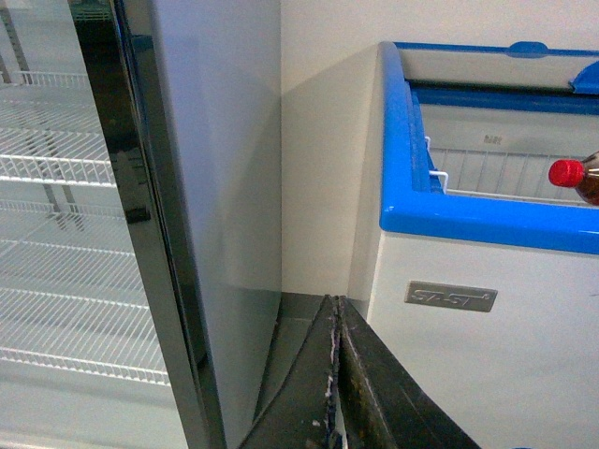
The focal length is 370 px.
<question>i need the depth for pixel <541, 293></question>
<answer>11.6 in.</answer>
<question>Need depth of the bottle cap from the camera.</question>
<answer>14.8 in.</answer>
